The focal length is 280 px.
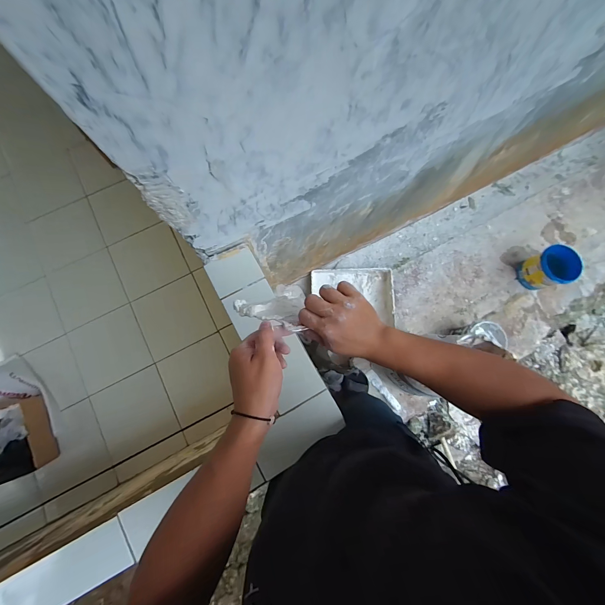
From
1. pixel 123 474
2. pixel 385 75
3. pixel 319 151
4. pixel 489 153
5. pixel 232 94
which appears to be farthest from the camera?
pixel 123 474

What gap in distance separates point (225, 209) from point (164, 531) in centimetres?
50.4

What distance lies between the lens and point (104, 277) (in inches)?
53.02

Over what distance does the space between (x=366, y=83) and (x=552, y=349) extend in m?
1.592

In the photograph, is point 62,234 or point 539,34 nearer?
point 539,34

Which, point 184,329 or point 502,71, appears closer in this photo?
point 502,71

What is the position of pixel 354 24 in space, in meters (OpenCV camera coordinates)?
(0.066, -0.354, 0.359)

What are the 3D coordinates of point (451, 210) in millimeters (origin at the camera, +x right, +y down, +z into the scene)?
(727, -450, 1376)

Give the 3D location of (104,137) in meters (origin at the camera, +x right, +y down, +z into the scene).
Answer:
(-0.238, -0.199, 0.339)

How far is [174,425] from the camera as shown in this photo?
1179mm

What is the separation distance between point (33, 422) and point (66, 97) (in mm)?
1292

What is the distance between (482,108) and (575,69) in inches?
13.70

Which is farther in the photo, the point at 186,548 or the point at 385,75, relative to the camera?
the point at 385,75

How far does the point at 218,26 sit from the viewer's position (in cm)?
29.1

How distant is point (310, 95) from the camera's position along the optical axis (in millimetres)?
424

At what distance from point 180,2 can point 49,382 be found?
145.3 centimetres

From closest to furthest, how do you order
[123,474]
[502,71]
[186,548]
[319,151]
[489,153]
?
[186,548], [319,151], [502,71], [489,153], [123,474]

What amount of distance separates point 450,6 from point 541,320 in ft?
4.454

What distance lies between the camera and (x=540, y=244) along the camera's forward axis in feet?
4.563

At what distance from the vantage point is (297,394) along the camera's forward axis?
2.134 ft

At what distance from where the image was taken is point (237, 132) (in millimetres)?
420

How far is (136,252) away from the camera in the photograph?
143.0 cm

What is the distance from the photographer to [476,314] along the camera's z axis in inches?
50.96
